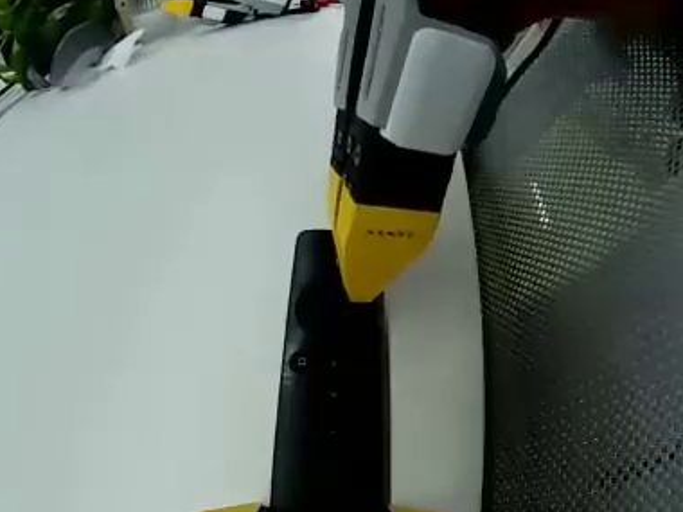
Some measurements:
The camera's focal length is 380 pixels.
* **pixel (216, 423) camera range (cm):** 13.0
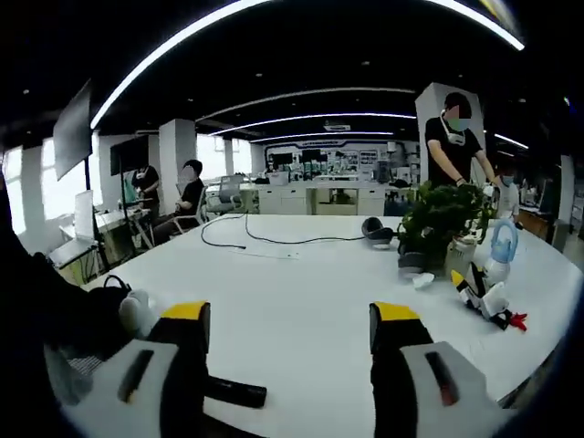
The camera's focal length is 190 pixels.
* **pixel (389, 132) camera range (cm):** 434.9
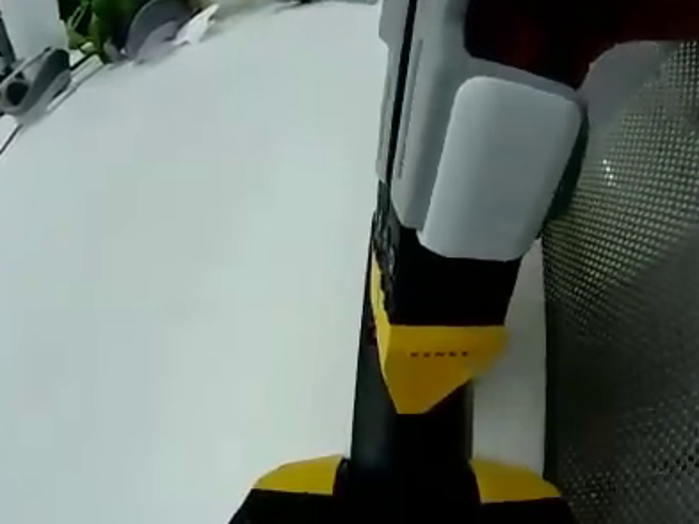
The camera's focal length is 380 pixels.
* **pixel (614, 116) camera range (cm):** 14.9
